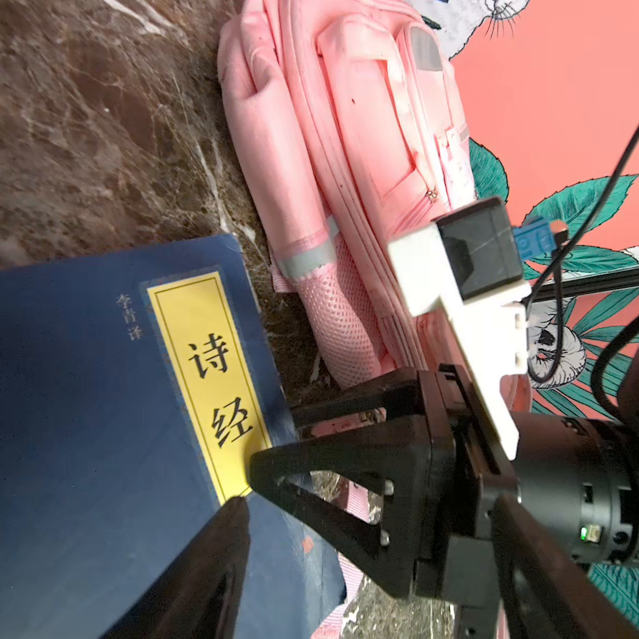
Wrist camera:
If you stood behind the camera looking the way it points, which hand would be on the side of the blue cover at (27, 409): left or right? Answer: Left
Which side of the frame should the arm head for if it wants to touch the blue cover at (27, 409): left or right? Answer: Left
